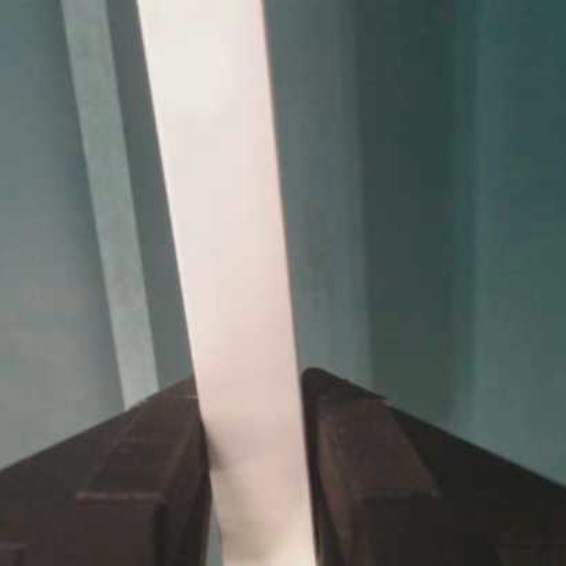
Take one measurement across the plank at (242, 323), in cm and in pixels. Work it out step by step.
True size ≈ 1.5 cm
Endpoints: (187, 329), (293, 318)
Apparent size = sqrt((293 - 187)^2 + (329 - 318)^2) = 107 px
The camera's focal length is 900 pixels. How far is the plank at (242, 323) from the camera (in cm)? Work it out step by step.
Depth = focal length * true size / apparent size = 900 * 1.5 / 107 = 12.6 cm
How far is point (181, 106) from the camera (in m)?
0.11
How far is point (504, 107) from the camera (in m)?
0.25
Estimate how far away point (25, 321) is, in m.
0.28
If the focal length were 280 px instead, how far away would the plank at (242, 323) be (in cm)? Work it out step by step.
Depth = focal length * true size / apparent size = 280 * 1.5 / 107 = 3.9 cm
